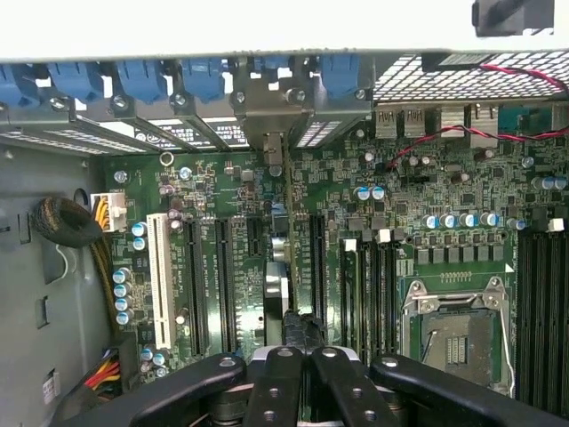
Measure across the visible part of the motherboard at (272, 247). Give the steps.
Real size: about 27.6 cm
Edge pixels: (112, 241), (519, 257)
Size in pixels = sqrt((519 - 112)^2 + (257 - 241)^2) = 407 px
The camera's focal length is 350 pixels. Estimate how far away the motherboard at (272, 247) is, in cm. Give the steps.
Distance from the camera = focal length * real size / size in pixels = 350 * 27.6 / 407 = 23.7 cm
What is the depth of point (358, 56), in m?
0.103
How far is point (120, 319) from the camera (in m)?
0.224
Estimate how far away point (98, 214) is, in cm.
19.6
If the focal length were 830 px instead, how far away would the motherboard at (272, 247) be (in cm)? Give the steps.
Distance from the camera = focal length * real size / size in pixels = 830 * 27.6 / 407 = 56.3 cm
